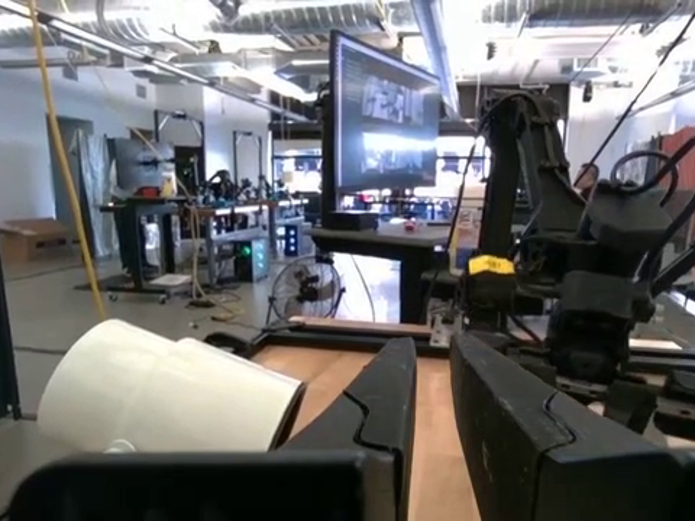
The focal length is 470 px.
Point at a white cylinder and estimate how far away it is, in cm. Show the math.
Location: (164, 391)
Opposite edges: (54, 373), (283, 430)
Size in the image = sqrt((283 - 54)^2 + (430 - 373)^2) = 236 px
Real size: about 15.2 cm
Depth = focal length * real size / size in the image = 470 * 15.2 / 236 = 30.3 cm
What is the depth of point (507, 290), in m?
0.724
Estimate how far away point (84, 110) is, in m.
4.841
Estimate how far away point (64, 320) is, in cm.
353.7
